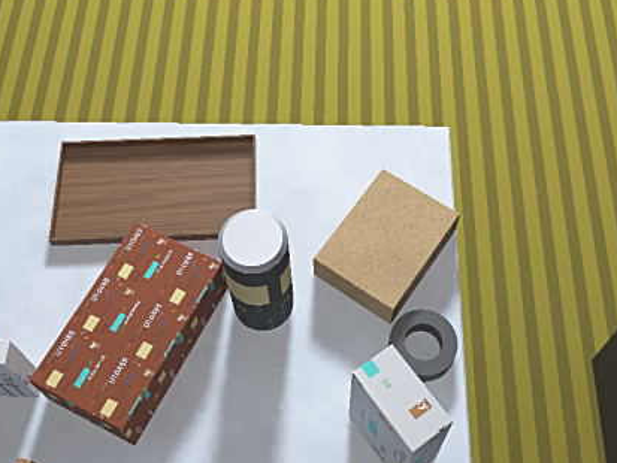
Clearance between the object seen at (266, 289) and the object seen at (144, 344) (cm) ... 0.9
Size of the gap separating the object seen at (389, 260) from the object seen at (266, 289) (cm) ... 2.5
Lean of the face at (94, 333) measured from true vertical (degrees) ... 90
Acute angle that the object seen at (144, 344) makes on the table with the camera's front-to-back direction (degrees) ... 29
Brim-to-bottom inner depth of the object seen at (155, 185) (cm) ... 1.0
